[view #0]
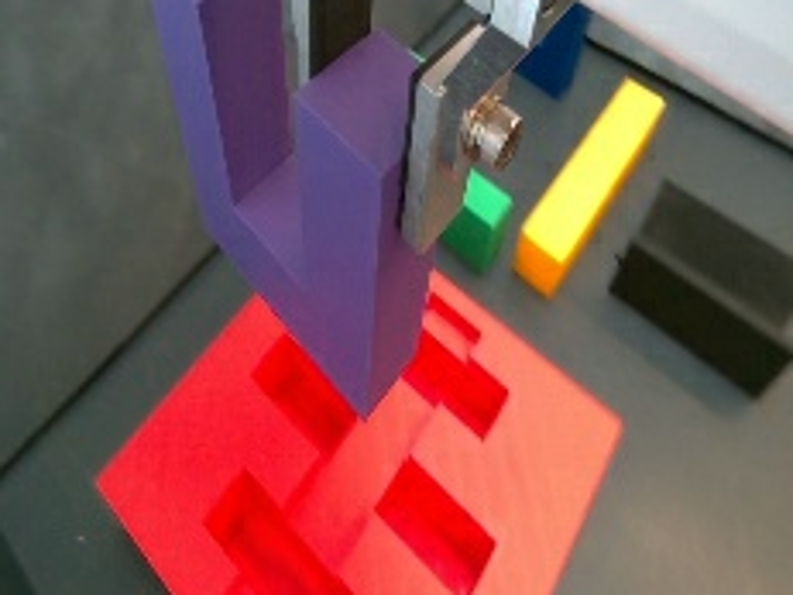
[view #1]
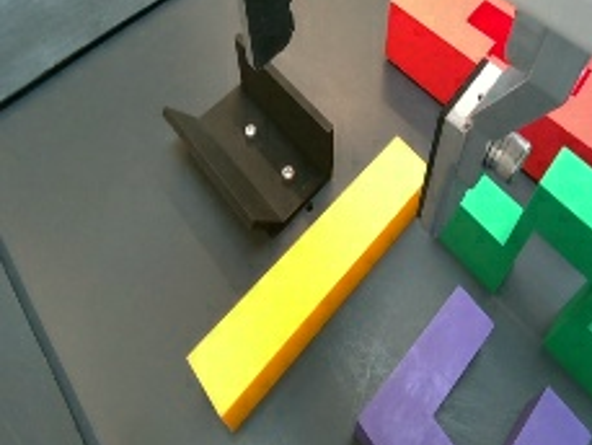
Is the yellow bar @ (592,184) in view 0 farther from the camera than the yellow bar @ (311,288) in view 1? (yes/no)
yes
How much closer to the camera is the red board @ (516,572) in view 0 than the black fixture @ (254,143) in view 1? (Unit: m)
0.07 m
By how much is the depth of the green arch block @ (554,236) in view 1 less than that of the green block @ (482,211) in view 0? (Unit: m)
0.19 m
